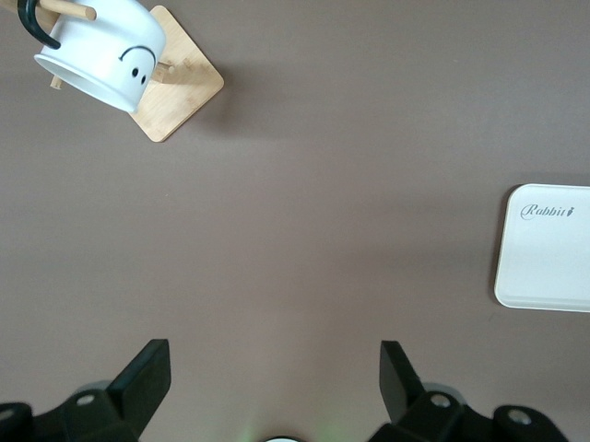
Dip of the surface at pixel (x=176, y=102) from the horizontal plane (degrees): 1°
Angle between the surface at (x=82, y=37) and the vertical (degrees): 79°
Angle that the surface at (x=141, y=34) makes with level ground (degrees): 63°
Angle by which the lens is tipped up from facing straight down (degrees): 10°
